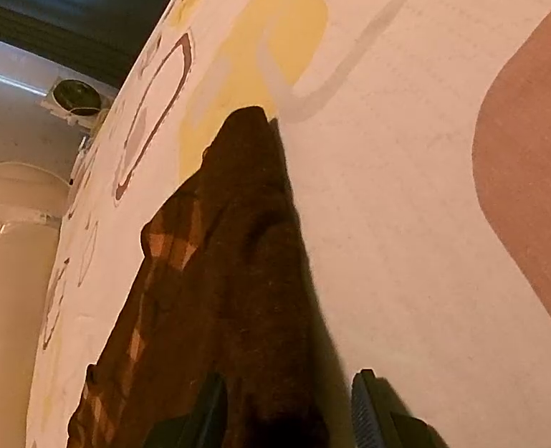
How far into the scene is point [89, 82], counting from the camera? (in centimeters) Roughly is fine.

About 269 cm

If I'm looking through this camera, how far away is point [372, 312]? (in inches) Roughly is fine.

About 5 in

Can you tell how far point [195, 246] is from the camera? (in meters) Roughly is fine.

About 0.24 m

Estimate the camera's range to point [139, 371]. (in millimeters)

About 265 mm

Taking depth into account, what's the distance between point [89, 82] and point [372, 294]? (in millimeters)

About 3033 mm

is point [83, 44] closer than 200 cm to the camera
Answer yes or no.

No

